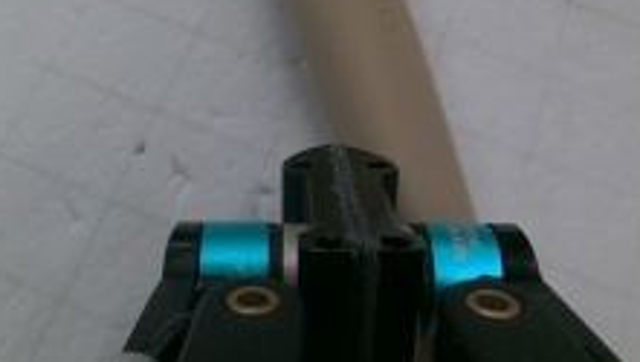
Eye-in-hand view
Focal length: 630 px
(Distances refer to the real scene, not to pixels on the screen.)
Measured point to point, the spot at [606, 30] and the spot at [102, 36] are 10.7 centimetres apart.
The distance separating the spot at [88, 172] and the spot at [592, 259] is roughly 9.6 centimetres.
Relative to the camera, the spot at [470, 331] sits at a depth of 6.6 centimetres.
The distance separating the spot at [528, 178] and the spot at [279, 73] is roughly 5.3 centimetres.
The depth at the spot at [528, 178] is 12.6 centimetres.
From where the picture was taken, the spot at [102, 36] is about 12.6 centimetres away.
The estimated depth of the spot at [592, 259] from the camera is 12.2 centimetres.
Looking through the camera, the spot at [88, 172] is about 11.6 centimetres away.
